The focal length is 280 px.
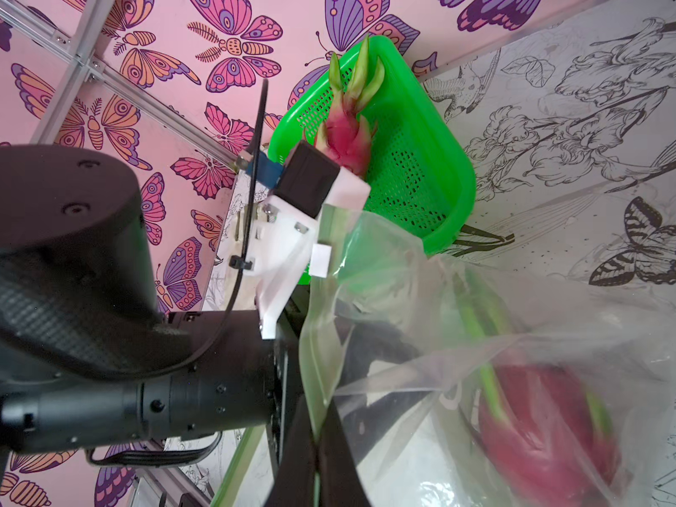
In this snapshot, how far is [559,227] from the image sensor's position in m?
0.322

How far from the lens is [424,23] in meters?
0.446

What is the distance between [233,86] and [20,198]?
65.2 cm

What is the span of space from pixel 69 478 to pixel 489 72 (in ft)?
3.386

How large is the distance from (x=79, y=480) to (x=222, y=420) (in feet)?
2.474

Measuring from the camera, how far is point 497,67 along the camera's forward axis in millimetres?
420

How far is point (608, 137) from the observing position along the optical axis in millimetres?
322

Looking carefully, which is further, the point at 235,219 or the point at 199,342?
the point at 235,219

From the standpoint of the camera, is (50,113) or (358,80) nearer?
(358,80)

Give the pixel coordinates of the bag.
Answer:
[422,307]

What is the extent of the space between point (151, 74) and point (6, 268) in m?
0.743

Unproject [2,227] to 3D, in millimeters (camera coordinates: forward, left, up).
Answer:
(61, 80, 6)

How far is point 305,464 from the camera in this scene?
0.217ft

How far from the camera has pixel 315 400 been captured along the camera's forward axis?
85mm

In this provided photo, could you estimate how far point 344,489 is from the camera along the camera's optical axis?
6.1 cm

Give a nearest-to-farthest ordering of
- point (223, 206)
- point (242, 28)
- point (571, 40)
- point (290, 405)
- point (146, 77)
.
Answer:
point (290, 405), point (571, 40), point (242, 28), point (146, 77), point (223, 206)

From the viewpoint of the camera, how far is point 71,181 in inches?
3.05

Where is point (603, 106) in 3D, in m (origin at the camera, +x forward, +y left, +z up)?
(0.333, -0.288, 0.150)
